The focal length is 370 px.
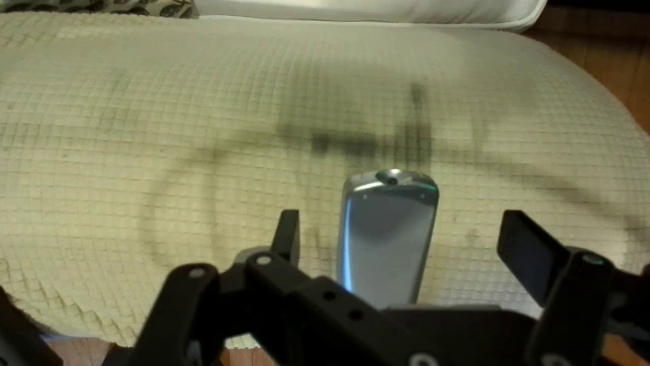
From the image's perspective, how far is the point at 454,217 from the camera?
0.223m

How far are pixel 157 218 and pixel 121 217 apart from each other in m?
0.020

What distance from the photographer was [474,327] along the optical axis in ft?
0.295

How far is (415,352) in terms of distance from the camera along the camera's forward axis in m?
0.072

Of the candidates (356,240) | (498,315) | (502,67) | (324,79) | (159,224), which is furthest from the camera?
(502,67)

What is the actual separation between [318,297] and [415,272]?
0.118 meters

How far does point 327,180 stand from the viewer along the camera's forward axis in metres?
0.214

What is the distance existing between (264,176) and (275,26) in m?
0.168

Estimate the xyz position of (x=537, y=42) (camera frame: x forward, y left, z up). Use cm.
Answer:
(34.1, -19.1, 13.0)

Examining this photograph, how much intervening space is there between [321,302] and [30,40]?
278 mm

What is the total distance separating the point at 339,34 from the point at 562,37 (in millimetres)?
728

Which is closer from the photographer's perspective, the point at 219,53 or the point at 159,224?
the point at 159,224

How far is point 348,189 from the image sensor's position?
17.5 centimetres

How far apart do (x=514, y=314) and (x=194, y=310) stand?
0.265 ft

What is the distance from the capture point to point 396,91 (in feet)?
0.792

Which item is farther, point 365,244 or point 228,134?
point 228,134

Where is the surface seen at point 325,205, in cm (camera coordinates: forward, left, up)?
(21.4, 0.1, -1.2)

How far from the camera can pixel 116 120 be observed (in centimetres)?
21.3

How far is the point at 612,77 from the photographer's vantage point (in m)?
0.835

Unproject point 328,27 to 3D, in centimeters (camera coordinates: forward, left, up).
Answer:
(32.6, -0.1, 13.8)

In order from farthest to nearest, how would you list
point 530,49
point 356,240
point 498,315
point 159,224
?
1. point 530,49
2. point 159,224
3. point 356,240
4. point 498,315

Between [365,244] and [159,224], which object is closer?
[365,244]

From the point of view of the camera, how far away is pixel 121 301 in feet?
0.738
